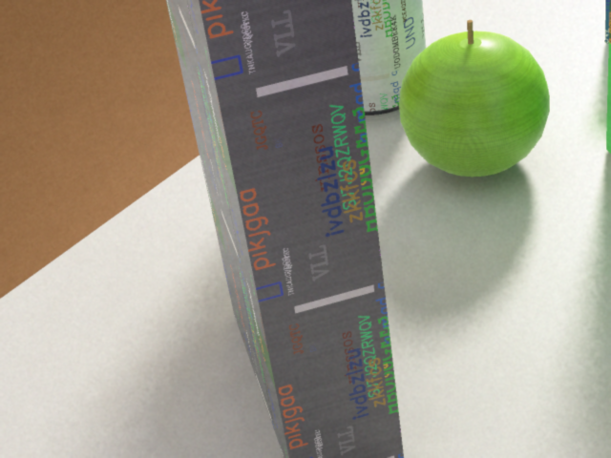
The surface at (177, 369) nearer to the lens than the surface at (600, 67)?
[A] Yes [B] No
[A] Yes
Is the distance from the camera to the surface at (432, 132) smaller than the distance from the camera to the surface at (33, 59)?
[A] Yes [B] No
[A] Yes
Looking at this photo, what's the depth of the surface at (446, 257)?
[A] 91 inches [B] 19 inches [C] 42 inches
[B] 19 inches
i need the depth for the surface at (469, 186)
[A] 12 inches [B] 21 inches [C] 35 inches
[B] 21 inches
